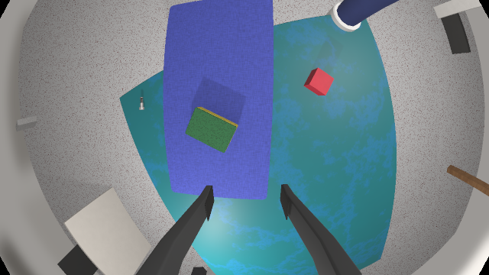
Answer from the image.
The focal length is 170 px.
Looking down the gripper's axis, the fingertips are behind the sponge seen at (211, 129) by 23 cm.
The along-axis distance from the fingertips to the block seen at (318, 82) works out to 21 cm.
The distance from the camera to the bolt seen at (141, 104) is 40 cm.
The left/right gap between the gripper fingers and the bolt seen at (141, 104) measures 29 cm to the left.
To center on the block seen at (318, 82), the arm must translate right.
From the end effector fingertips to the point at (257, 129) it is 27 cm.
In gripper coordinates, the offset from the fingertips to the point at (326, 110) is 20 cm to the right, 7 cm up and 26 cm forward.
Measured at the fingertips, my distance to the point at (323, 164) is 34 cm.
